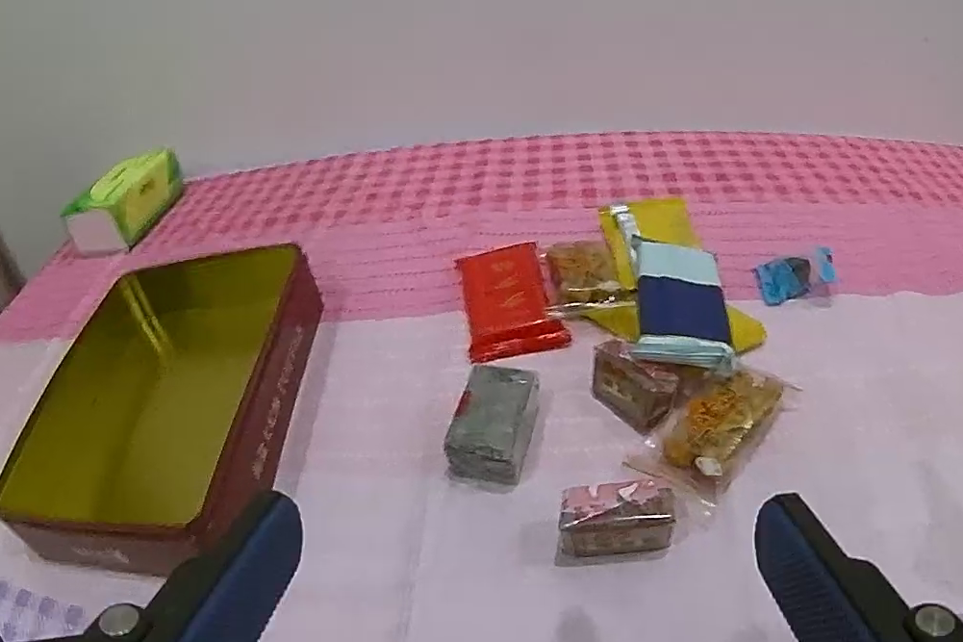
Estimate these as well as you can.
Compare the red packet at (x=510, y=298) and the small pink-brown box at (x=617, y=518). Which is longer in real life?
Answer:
red packet
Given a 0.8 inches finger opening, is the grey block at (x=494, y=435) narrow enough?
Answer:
no
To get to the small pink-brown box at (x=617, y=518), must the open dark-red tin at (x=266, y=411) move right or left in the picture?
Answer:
right
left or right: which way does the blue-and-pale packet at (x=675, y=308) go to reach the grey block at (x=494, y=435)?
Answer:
left
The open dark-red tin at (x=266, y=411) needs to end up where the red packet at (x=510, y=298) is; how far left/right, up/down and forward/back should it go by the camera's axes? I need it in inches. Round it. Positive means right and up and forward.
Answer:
[5, 3, 3]
